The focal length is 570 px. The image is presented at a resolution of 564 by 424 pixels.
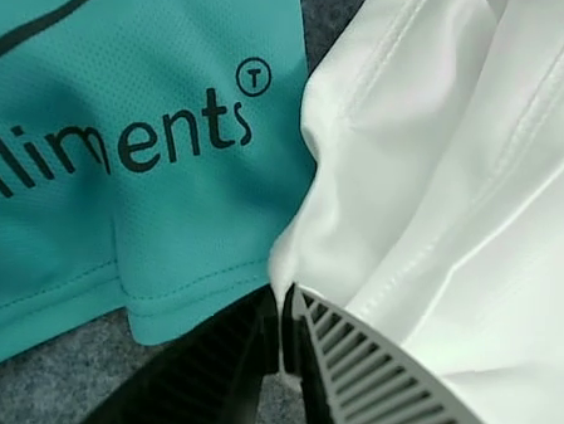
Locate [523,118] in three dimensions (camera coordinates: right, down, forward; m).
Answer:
(0.070, -0.027, 0.164)

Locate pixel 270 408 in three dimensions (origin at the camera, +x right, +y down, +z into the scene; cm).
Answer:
(-0.4, 6.5, 19.2)

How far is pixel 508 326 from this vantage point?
17.0 cm

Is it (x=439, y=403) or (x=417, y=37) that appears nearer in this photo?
(x=439, y=403)

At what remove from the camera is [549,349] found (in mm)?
172

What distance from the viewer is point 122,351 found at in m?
0.191

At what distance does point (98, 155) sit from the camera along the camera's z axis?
157 millimetres

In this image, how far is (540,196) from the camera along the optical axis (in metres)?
0.170

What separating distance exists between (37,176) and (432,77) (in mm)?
117

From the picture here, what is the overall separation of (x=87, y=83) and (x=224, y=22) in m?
0.041

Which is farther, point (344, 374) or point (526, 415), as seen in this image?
point (526, 415)

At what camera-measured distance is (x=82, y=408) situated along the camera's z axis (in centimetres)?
19.1

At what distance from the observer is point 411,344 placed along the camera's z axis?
163mm

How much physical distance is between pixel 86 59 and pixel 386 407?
10.8cm

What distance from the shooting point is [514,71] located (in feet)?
0.550

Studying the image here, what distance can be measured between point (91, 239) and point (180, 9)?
0.072m

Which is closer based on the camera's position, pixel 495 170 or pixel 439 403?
pixel 439 403

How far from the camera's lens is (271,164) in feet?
0.581

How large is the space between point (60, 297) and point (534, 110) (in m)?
0.154

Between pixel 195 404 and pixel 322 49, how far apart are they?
0.136 meters

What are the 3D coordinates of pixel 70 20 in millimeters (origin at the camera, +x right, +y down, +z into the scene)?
(-51, -46, 141)
